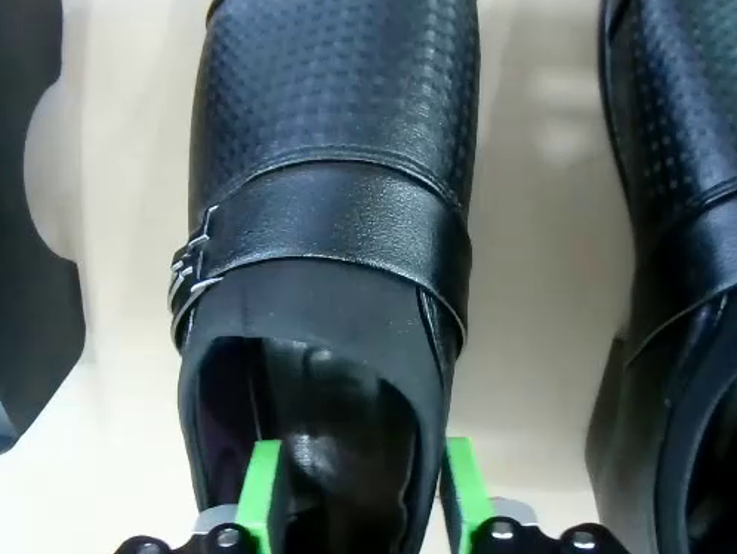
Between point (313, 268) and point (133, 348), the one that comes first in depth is point (313, 268).
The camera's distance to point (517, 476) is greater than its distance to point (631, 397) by 7 centimeters.
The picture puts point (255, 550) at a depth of 9 centimeters.
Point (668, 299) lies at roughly 13 centimeters from the camera.
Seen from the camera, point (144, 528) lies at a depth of 25 centimeters.
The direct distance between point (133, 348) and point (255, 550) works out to 15 centimeters.
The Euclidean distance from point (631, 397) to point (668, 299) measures 4 centimeters.
